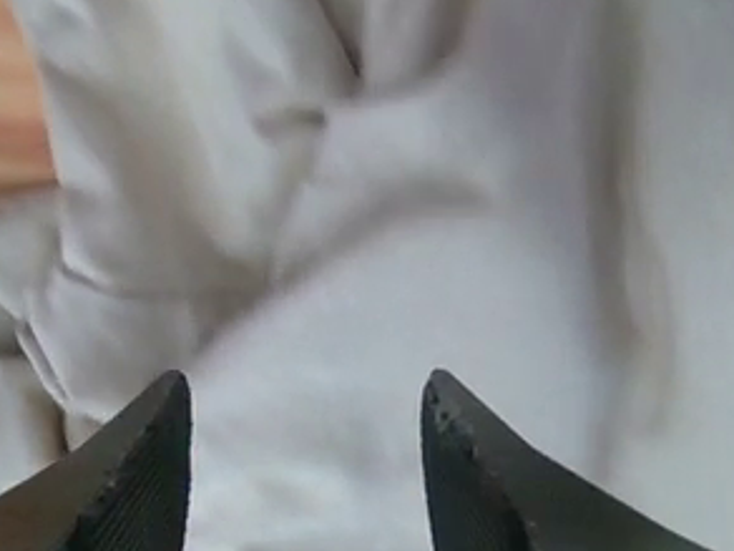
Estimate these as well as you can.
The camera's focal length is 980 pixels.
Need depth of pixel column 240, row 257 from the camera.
Somewhere near 25.3cm.
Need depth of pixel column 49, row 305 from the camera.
Somewhere near 27.2cm.
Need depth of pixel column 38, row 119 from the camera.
Somewhere near 27.6cm.
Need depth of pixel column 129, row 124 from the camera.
Somewhere near 25.5cm.
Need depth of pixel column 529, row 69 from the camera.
Somewhere near 19.0cm.
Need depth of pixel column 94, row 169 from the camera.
Somewhere near 25.1cm.
